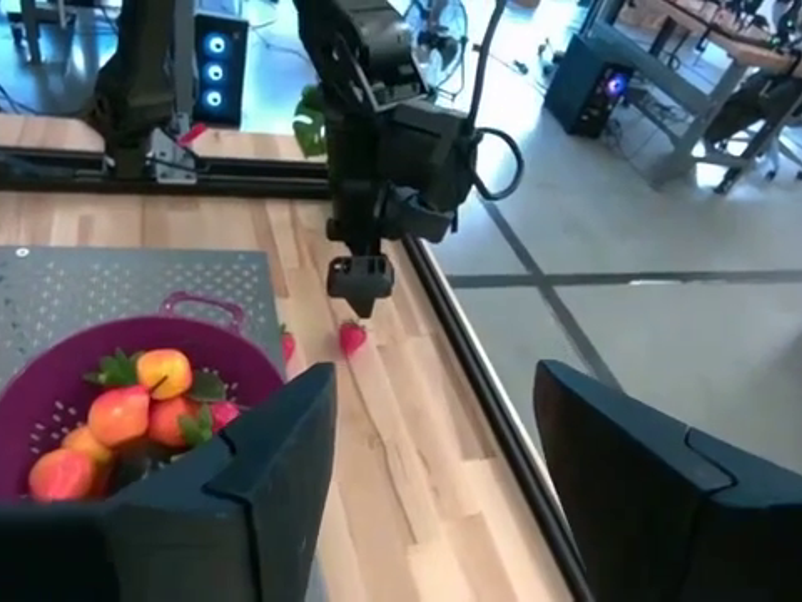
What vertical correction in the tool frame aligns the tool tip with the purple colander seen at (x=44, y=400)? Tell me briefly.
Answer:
Shift 10.5 cm down to line up.
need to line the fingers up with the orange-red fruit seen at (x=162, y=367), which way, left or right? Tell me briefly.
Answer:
Left, that's it.
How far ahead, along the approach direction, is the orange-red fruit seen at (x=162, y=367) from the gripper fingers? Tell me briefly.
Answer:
17.7 cm forward.
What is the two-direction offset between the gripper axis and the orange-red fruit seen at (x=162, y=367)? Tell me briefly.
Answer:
Move 14.3 cm left and 8.9 cm down.
